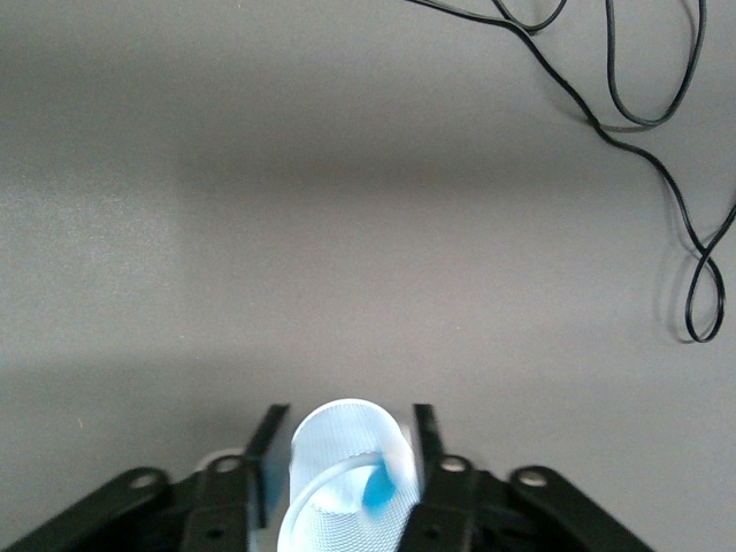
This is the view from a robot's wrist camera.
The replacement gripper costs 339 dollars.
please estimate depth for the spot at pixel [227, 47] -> 30.2 cm
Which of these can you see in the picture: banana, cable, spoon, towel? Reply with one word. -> Cable
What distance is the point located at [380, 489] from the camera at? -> 27.3 cm
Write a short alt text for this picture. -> A robot gripper is around a white mesh container with something blue inside, above a grey surface with a black cable.
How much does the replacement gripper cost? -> 339 dollars
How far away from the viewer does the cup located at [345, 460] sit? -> 23.0 cm
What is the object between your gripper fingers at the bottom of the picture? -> A white mesh cup
